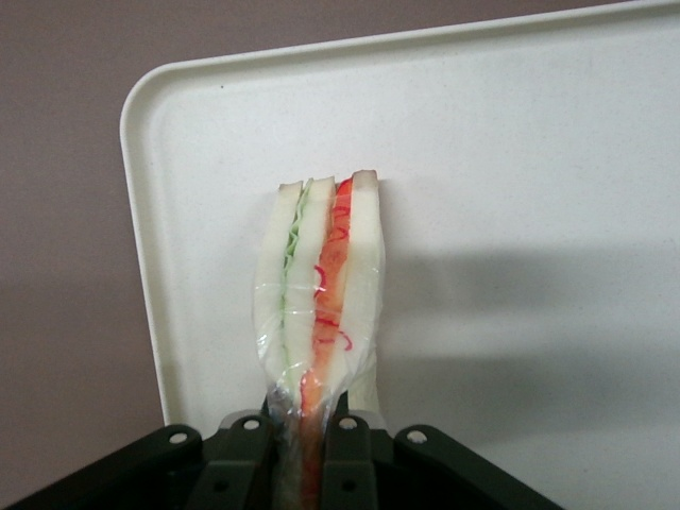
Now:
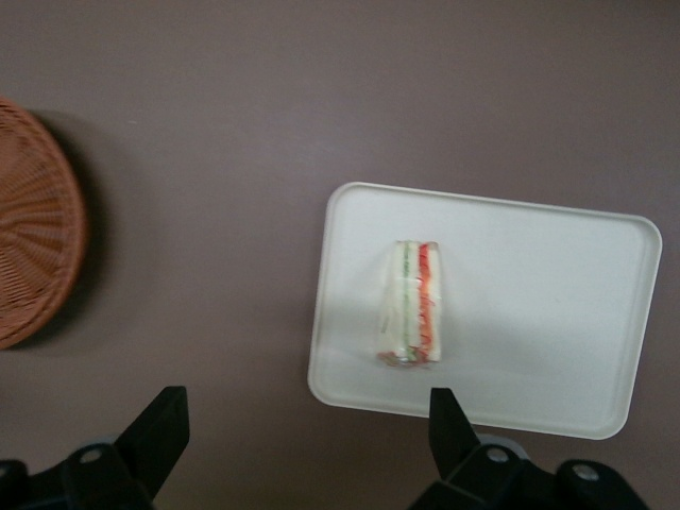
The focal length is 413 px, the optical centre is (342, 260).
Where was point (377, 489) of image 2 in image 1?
out of view
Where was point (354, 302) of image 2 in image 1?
[229, 327]
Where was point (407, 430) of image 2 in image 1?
out of view
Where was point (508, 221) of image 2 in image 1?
[534, 76]
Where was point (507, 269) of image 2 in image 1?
[552, 192]
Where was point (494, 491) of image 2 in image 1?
on the gripper
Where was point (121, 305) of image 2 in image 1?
out of view
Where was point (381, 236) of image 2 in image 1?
[252, 176]
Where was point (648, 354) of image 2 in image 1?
out of view
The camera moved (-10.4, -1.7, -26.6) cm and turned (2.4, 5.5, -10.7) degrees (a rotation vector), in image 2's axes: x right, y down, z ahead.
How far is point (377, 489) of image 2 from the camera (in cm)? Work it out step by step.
In image 1: out of view, so can't triangulate
Depth by eye ≈ 50.6 cm
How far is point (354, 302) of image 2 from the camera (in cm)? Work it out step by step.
In image 1: (229, 327)
Lens distortion: small
With the camera's turn undone = (229, 327) rotated by (-2.4, -5.5, 10.7) degrees = (172, 320)
Shift in x = 172 - 354 = -182 px
Pixels from centre = 172 - 342 = -170 px
Depth = (focal length * move right - pixels from centre * move ahead) / shift = (413 * (-10.4) - (-170) * (-26.6)) / (-182) = (-4295.2 - 4522) / (-182) = -8817.2 / (-182) = 48.4 cm
